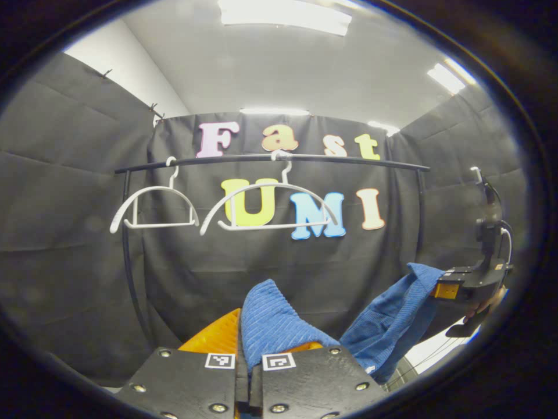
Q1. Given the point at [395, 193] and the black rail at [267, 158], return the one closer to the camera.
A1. black rail at [267, 158]

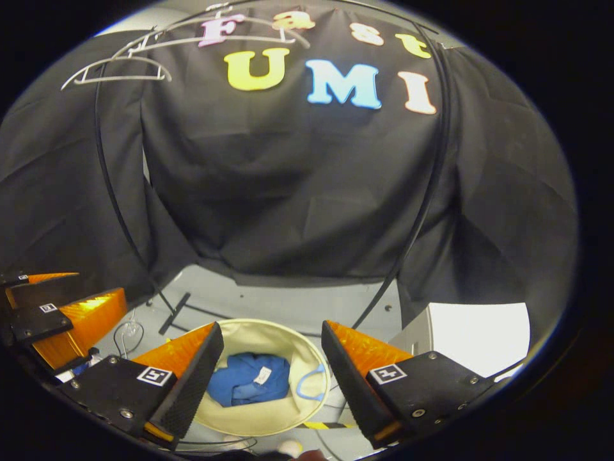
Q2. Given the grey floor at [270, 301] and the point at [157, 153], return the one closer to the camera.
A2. point at [157, 153]

